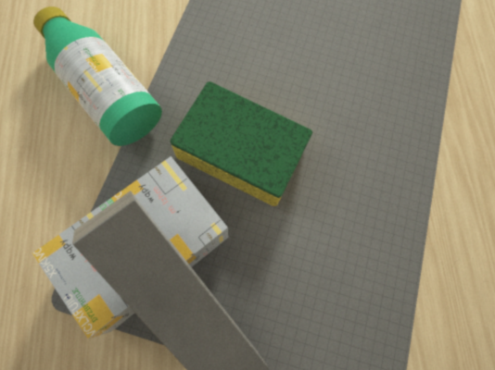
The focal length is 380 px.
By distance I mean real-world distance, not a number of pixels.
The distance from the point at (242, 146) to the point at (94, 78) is 137 millimeters.
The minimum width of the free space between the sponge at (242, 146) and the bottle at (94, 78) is 27 millimeters.
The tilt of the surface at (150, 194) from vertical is 90°.
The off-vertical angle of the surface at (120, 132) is 0°.
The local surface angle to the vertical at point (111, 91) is 90°.
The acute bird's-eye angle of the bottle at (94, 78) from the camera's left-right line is 50°.
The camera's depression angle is 74°.
